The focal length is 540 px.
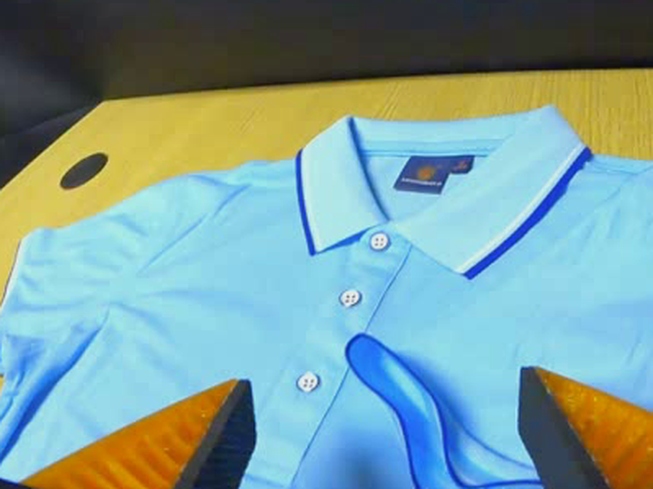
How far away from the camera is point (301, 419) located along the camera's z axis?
0.205 metres

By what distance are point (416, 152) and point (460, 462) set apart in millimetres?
212

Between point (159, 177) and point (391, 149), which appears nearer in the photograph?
point (391, 149)

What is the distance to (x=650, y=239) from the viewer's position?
0.641ft

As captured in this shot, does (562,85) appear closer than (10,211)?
Yes

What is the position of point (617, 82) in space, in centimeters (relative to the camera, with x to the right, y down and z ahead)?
(18.5, -11.2, 28.0)

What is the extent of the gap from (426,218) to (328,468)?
14.6 centimetres

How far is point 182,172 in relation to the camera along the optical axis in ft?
1.243

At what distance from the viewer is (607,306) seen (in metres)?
0.189

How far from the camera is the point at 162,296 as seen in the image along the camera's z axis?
28.9 cm

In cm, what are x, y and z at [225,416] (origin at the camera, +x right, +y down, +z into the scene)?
(-2.7, 5.2, 13.1)

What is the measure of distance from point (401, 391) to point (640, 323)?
3.79 inches

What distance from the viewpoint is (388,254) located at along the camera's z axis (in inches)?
10.23

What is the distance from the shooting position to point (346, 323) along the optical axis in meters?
0.234

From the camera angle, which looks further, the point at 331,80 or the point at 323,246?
the point at 331,80

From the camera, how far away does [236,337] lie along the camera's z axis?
0.250 metres

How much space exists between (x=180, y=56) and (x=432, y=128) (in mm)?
257
